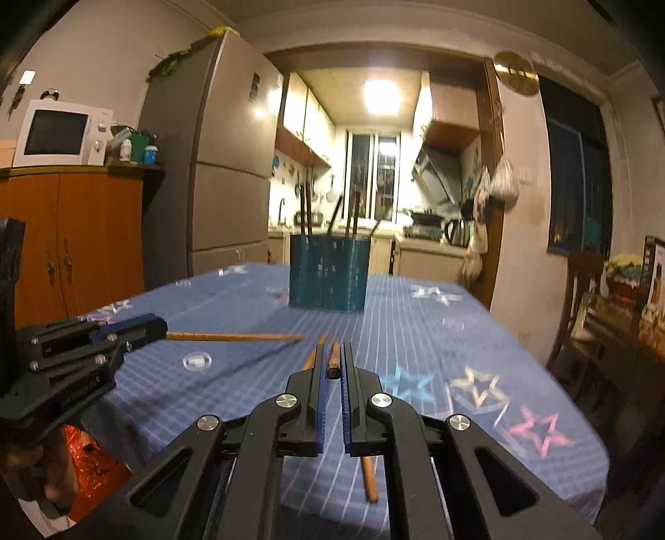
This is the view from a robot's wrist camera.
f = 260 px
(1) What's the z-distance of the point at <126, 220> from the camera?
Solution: I'd estimate 29.5 in.
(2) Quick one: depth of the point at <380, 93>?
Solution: 83.4 in from the camera.
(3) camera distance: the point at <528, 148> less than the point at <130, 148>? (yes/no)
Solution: no
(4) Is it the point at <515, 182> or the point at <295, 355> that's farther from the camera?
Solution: The point at <515, 182> is deeper.
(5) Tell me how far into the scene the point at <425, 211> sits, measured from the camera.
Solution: Around 84.7 in.
